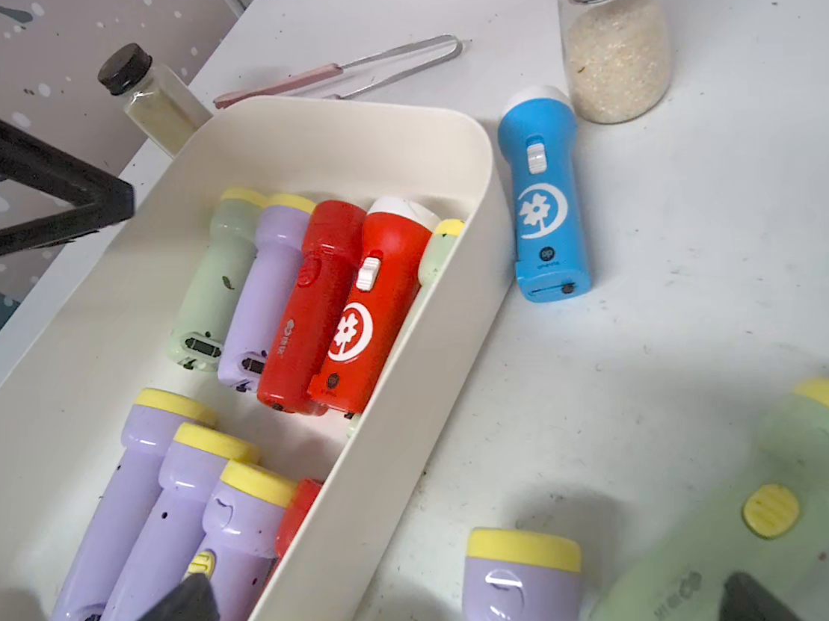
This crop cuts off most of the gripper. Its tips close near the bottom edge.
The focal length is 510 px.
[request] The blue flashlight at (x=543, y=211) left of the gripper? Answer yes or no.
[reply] No
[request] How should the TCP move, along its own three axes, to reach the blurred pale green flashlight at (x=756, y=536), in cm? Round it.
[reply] 9 cm right, then 5 cm down, then 5 cm forward
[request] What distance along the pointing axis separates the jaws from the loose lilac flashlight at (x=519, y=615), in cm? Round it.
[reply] 5 cm
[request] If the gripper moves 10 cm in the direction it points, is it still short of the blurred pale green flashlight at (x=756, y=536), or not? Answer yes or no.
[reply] No
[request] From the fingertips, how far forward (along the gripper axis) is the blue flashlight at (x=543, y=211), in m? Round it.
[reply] 0.20 m
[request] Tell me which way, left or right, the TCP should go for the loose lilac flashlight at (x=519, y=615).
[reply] Right
